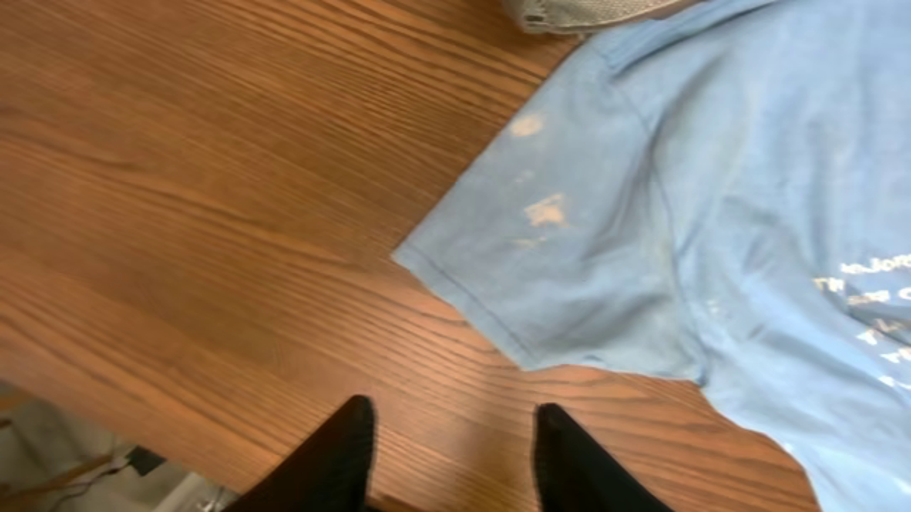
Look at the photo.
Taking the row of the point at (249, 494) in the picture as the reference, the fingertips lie above it.
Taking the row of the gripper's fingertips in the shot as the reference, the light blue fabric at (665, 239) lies above it.
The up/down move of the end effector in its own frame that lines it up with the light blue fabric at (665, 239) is 1.6 inches down.
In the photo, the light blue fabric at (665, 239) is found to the right of the gripper.
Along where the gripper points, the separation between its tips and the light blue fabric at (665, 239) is 7.2 inches.
